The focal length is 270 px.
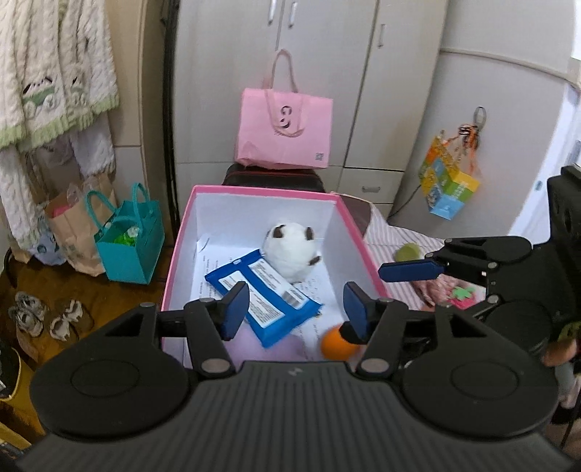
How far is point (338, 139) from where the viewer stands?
1.037 meters

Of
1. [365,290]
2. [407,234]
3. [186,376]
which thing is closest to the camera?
[186,376]

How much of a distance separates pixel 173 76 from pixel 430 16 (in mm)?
1032

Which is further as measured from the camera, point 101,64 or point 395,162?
point 395,162

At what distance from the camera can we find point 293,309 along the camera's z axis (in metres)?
0.283

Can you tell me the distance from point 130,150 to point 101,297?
0.644 metres

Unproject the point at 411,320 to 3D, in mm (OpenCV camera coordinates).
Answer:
(44, 35, 90)

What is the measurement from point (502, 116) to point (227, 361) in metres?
0.990

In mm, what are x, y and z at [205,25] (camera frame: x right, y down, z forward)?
(-288, -649, 669)

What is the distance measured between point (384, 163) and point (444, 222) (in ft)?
1.261

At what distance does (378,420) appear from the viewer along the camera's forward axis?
4.0 cm

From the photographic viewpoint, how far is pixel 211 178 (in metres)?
1.013

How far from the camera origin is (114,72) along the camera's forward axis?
2.238 ft

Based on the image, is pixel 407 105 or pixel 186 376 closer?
pixel 186 376

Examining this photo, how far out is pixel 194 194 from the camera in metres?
0.330

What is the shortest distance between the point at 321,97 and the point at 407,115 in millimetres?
432

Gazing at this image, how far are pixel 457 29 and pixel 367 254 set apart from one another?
116.0 centimetres

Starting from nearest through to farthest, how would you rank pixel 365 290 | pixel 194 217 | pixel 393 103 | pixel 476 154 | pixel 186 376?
pixel 186 376 < pixel 365 290 < pixel 194 217 < pixel 476 154 < pixel 393 103

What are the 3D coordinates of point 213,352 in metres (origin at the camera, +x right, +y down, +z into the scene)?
(-0.022, 0.035, 0.067)

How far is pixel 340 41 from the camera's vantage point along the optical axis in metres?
0.793

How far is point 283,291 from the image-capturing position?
0.302 m

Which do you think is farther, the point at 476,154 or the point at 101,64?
the point at 476,154

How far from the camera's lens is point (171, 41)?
0.727m
